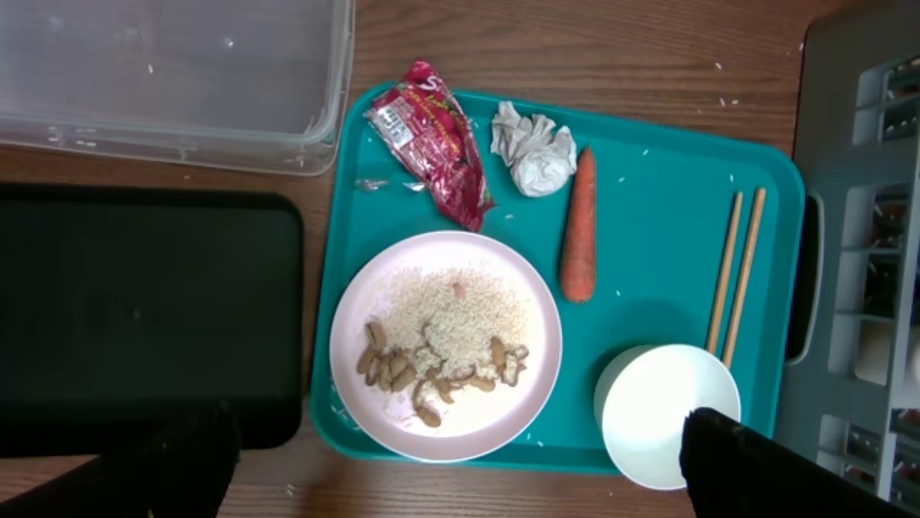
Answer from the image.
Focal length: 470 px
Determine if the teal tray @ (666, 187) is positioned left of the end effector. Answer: no
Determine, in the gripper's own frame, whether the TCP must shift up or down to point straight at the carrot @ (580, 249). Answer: down
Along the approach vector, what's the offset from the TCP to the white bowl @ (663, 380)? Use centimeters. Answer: around 24.1 centimeters
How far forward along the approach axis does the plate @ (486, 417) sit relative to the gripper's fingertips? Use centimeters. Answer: around 22.2 centimeters
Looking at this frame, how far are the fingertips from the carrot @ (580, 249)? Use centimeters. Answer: around 30.6 centimeters
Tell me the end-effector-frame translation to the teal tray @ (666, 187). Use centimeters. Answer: right by 18.3 centimeters, down by 5.3 centimeters and forward by 33.2 centimeters
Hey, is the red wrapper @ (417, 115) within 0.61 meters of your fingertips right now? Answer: yes
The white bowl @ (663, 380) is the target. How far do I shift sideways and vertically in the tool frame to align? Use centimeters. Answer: right by 17.3 centimeters and down by 19.4 centimeters
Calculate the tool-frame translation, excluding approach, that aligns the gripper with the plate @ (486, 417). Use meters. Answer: right by 0.021 meters and down by 0.218 meters
